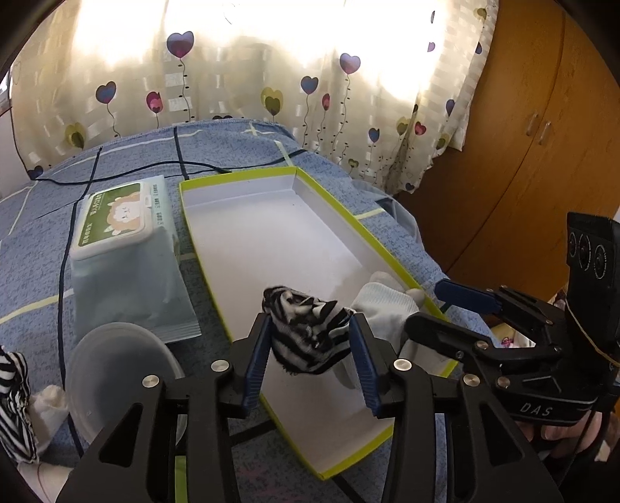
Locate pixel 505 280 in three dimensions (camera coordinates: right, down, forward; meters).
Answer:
(0.745, 0.080, 0.671)

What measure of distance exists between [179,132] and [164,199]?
12.61 inches

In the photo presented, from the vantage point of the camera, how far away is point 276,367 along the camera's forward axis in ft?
0.502

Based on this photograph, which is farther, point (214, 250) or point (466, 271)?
point (466, 271)

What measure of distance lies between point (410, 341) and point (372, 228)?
0.182 metres

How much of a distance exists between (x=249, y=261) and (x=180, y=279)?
8.7 cm

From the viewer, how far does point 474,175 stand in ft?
2.244

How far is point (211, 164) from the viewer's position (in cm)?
32.3

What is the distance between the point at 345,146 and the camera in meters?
0.698

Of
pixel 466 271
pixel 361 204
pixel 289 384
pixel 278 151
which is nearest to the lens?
pixel 289 384

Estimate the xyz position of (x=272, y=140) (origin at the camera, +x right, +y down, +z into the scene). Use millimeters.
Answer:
(-61, -200, 363)

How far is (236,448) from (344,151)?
78.5cm

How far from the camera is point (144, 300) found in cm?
11.6

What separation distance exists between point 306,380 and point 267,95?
1.915 ft

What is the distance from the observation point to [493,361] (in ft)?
0.274

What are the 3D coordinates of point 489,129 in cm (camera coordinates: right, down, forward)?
(64.6, -46.6, 56.6)

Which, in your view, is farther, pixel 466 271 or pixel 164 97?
pixel 466 271

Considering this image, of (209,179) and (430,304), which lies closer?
(430,304)

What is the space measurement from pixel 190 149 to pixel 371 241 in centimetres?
33.5

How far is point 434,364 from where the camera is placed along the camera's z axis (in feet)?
0.433

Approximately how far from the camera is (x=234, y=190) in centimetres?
26.5

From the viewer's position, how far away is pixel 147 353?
0.090m

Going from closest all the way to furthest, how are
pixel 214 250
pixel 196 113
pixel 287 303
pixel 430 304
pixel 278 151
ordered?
pixel 287 303 → pixel 430 304 → pixel 214 250 → pixel 278 151 → pixel 196 113
